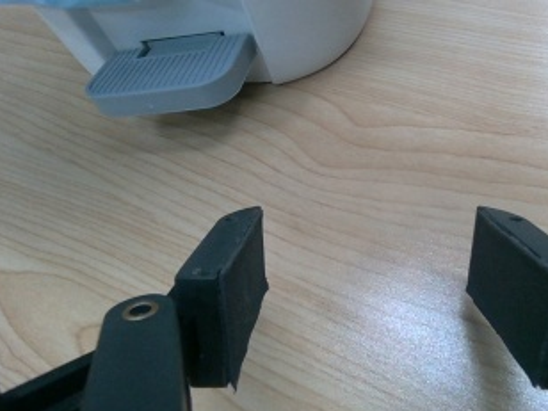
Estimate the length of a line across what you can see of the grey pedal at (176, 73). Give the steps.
Real size ~ 6.8 cm
Opposite edges: (89, 84), (250, 65)
Size in the image = sqrt((250 - 89)**2 + (84 - 65)**2) = 162 px
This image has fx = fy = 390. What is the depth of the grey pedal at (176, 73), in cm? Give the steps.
Distance = focal length * real size / size in the image = 390 * 6.8 / 162 = 16.4 cm
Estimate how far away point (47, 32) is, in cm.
26.8
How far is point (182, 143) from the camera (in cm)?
17.6
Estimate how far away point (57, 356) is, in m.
0.127
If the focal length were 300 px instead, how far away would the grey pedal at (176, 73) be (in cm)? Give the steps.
Distance = focal length * real size / size in the image = 300 * 6.8 / 162 = 12.6 cm
